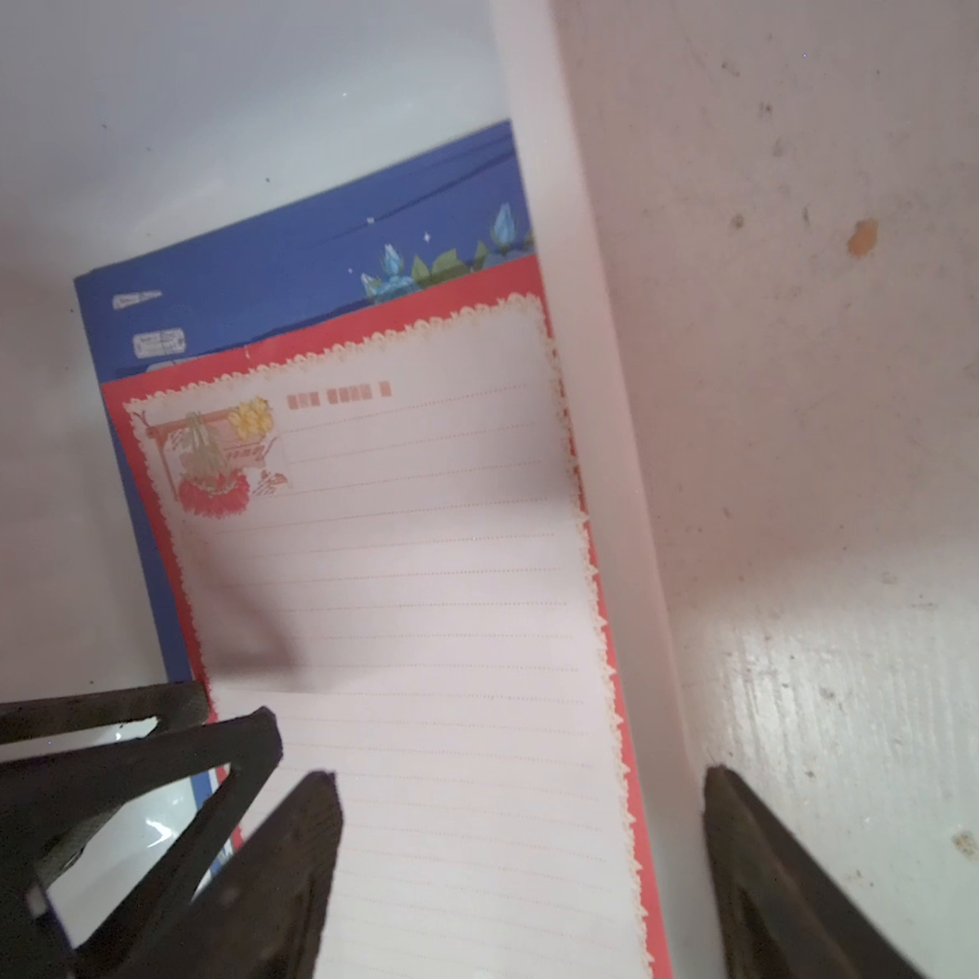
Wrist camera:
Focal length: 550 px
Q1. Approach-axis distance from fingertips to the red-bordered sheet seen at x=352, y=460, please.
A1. 0.094 m

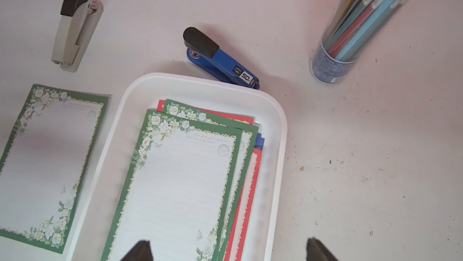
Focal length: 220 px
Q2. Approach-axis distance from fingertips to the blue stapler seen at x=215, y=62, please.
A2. 0.318 m

